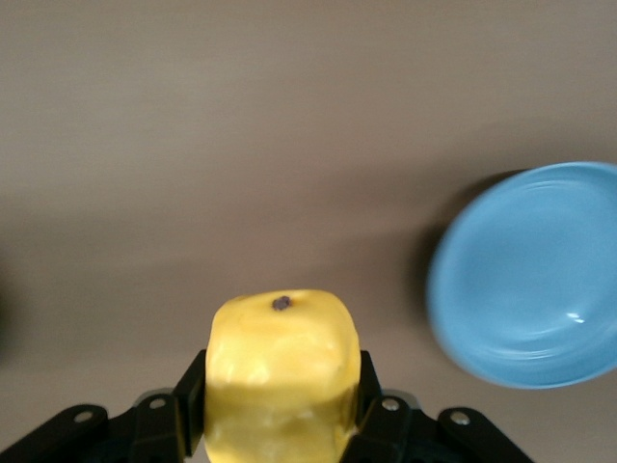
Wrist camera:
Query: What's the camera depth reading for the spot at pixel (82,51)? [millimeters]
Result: 281 millimeters.
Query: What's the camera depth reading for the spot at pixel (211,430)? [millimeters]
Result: 126 millimeters.
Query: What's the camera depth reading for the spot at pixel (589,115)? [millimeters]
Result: 283 millimeters.
